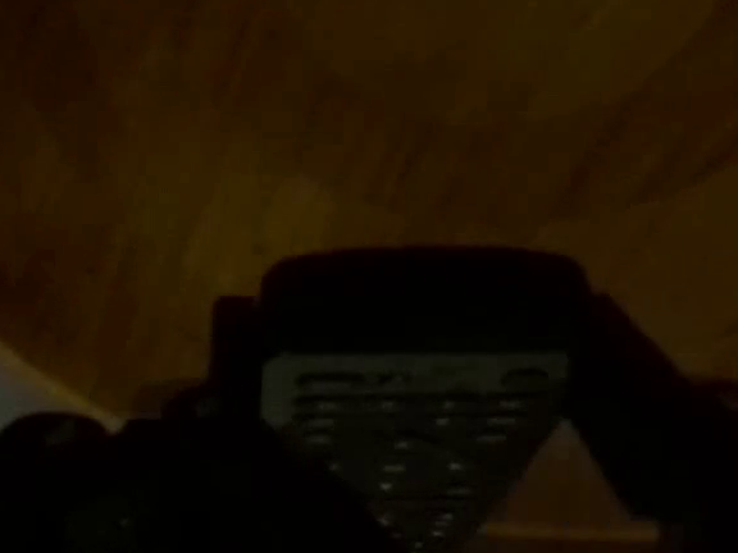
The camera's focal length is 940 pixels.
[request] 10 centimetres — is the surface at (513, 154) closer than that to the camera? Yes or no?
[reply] No.
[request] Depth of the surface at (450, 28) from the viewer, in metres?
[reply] Around 0.279 metres.
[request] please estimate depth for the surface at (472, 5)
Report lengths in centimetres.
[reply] Around 27.2 centimetres.
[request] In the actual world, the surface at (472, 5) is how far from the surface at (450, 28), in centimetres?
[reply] Around 1.0 centimetres.
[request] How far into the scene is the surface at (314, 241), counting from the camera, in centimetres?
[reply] Around 31.9 centimetres.
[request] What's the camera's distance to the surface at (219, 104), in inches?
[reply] Around 11.3 inches.
